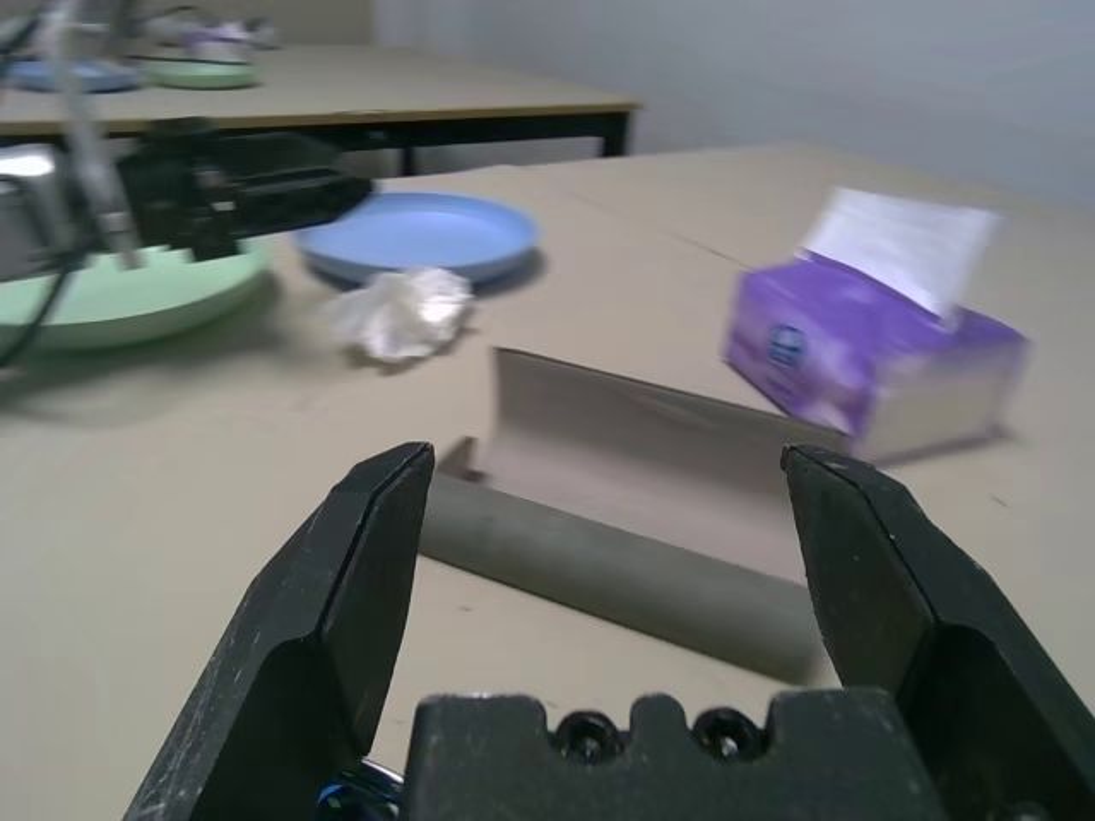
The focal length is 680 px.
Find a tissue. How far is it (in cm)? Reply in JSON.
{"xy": [413, 312], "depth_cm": 39.7}
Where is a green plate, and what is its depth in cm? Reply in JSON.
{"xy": [165, 72], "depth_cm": 118.0}
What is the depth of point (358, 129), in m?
1.18
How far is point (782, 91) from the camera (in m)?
1.52
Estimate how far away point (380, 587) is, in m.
0.10
